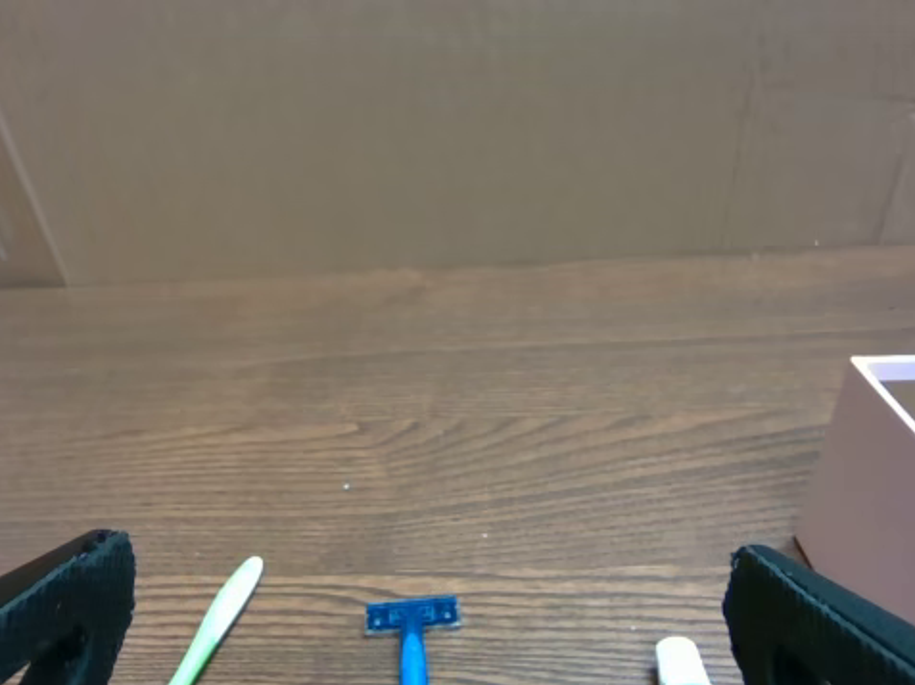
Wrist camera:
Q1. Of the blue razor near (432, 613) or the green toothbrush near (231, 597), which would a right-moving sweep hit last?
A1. the blue razor

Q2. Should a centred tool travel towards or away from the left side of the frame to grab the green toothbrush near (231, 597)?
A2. towards

